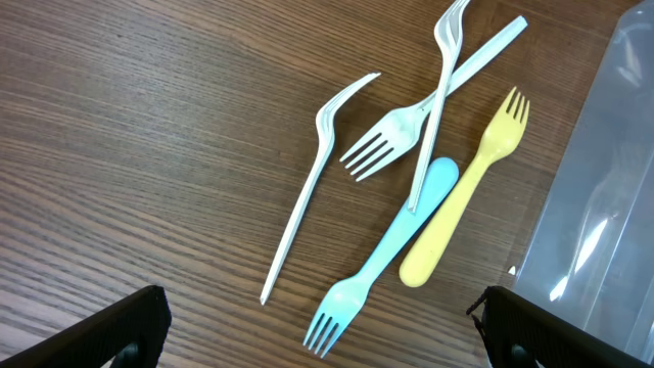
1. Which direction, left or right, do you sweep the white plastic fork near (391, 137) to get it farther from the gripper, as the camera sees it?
right
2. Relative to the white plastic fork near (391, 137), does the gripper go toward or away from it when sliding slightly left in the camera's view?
away from
